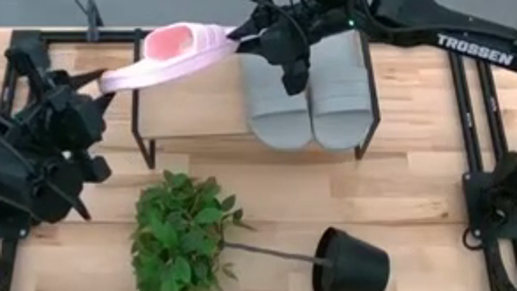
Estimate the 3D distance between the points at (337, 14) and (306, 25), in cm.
4.5
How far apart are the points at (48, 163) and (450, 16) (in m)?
0.497
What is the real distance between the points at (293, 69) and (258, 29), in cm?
8.3
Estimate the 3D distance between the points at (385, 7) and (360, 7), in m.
0.031
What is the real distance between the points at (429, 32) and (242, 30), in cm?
25.6
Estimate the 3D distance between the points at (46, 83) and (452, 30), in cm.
48.1
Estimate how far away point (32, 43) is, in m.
0.595
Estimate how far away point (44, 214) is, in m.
0.530
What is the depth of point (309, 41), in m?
0.767
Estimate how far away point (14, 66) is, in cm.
61.6
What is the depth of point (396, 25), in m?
0.692
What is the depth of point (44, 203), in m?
0.527
